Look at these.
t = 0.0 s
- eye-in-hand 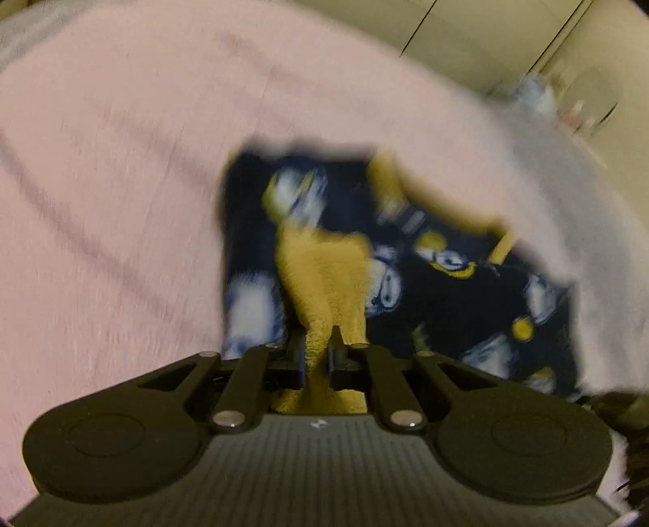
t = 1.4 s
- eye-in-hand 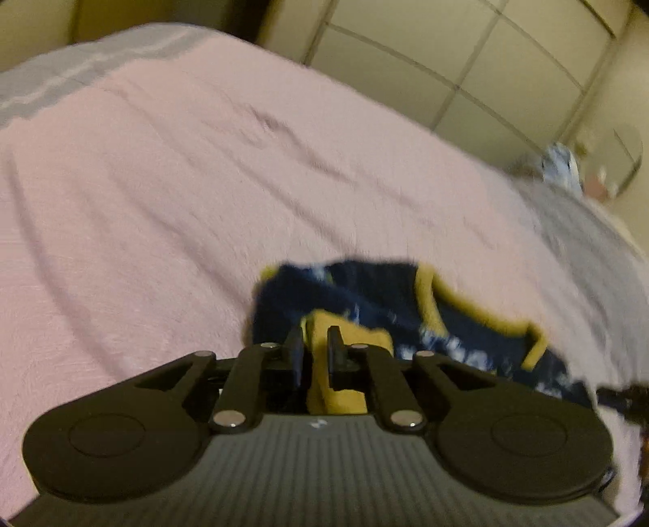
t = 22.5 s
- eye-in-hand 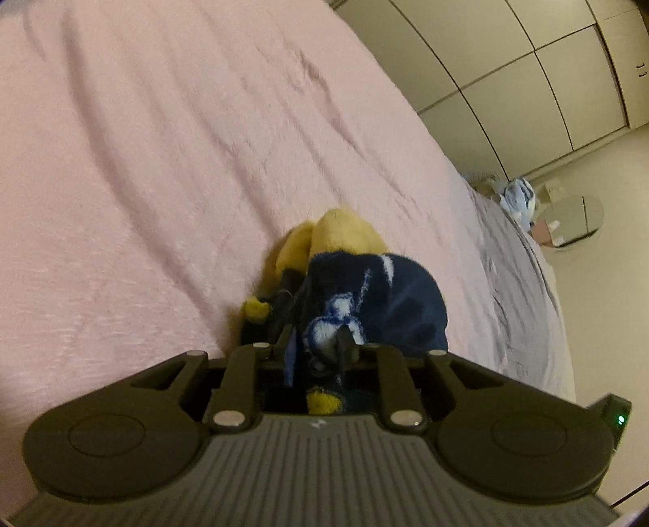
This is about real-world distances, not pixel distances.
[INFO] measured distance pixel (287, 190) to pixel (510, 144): 2162 mm
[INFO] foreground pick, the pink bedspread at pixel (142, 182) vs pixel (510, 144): The pink bedspread at pixel (142, 182)
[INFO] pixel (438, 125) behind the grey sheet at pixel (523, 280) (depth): 842 mm
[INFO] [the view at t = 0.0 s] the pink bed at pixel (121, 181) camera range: 195 mm
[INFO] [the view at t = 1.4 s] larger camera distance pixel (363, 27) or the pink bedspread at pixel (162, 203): Pixel (363, 27)
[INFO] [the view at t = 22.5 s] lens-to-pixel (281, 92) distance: 303 mm
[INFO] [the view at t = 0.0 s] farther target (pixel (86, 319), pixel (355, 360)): Pixel (86, 319)
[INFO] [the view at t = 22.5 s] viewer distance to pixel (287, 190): 263 mm
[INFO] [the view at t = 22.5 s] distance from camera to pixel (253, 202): 229 mm
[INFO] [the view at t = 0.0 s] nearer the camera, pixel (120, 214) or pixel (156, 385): Pixel (156, 385)
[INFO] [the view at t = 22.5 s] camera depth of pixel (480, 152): 1829 mm
